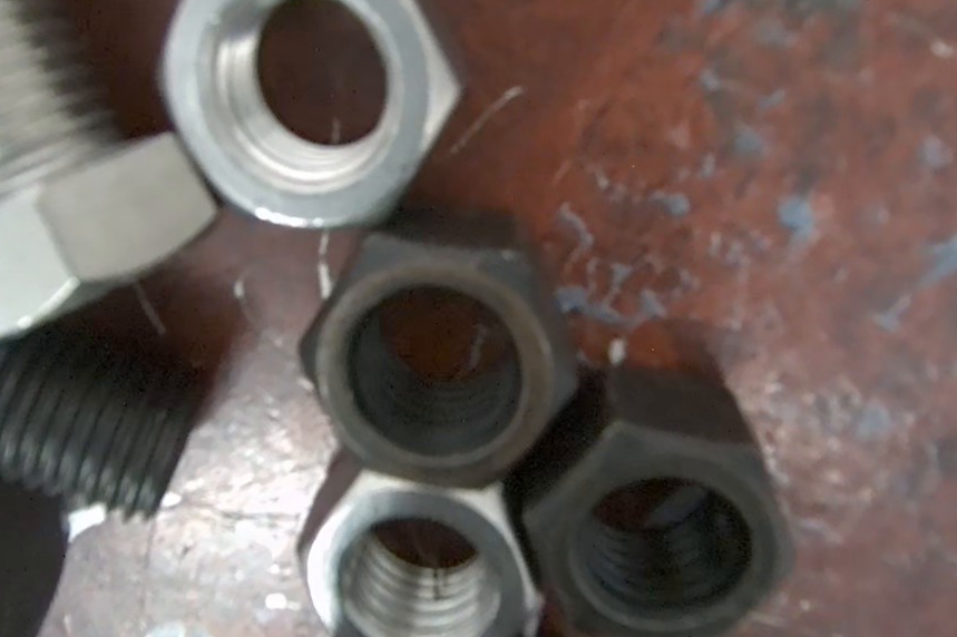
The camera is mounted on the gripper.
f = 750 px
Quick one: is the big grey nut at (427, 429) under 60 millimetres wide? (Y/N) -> Y
